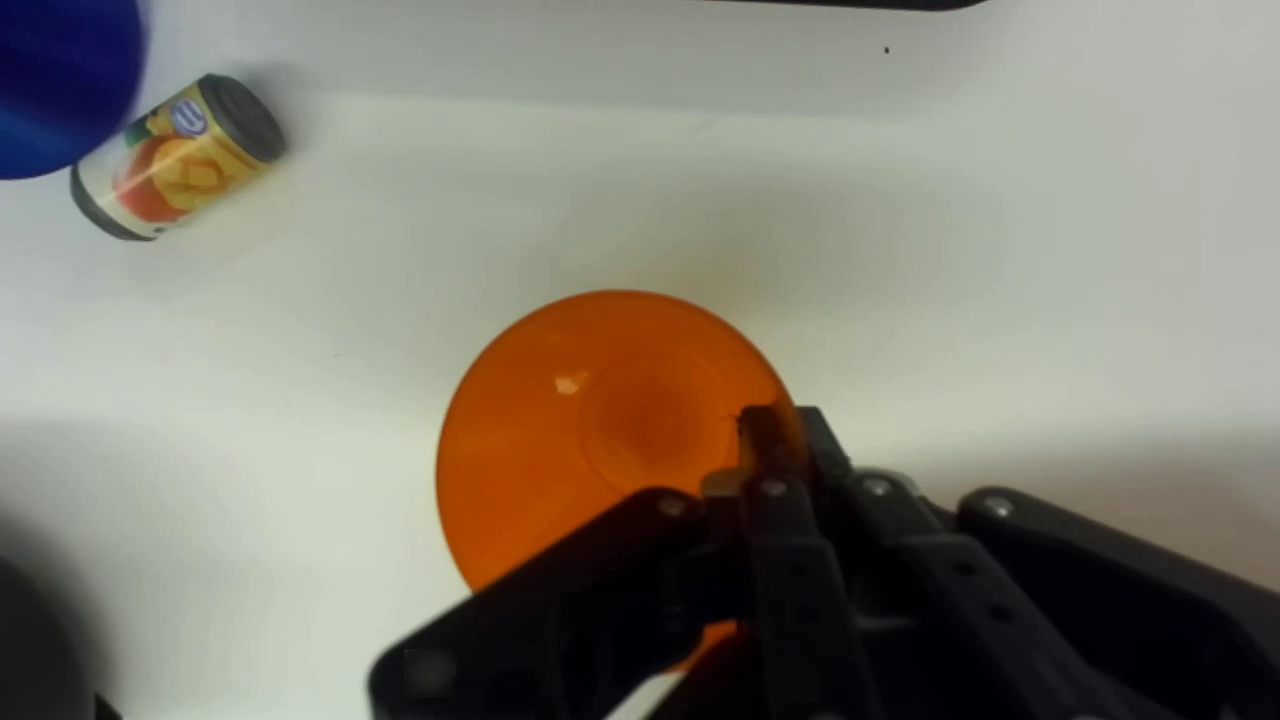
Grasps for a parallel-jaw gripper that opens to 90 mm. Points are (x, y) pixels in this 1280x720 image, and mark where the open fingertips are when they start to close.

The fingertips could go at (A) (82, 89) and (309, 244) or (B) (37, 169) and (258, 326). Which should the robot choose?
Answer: A

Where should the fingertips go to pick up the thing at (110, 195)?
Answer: [[145, 98], [245, 236]]

